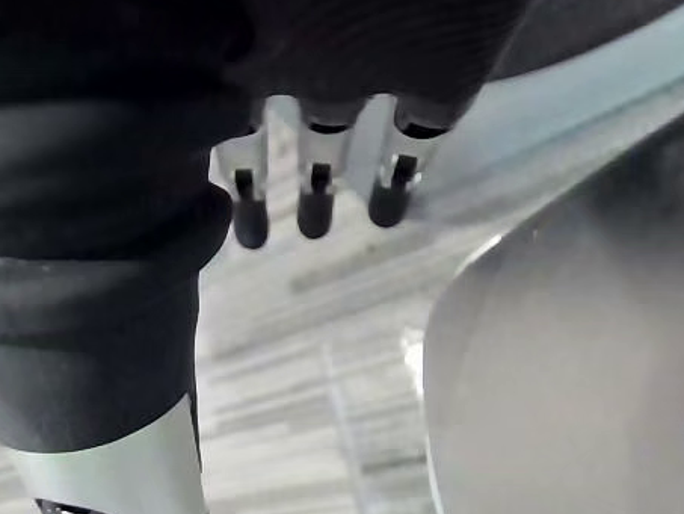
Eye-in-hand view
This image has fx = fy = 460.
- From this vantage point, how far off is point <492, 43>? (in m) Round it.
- It's 0.08 meters away.
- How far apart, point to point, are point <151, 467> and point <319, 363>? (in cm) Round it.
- Best guess: 69 centimeters.
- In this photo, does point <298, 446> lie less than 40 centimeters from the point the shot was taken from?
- Nope
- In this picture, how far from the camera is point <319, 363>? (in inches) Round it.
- Approximately 29 inches.
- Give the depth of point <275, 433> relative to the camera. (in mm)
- The camera is 752 millimeters from point <275, 433>.
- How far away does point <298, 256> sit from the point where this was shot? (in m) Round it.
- Somewhere near 0.80 meters.
